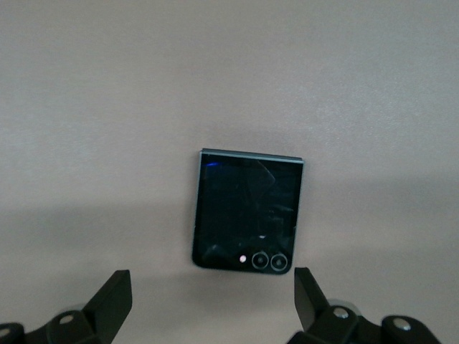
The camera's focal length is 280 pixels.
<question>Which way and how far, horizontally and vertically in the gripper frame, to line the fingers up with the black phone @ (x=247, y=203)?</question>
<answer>22 mm right, 37 mm up</answer>
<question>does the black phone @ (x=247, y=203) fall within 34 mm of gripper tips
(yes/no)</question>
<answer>no</answer>
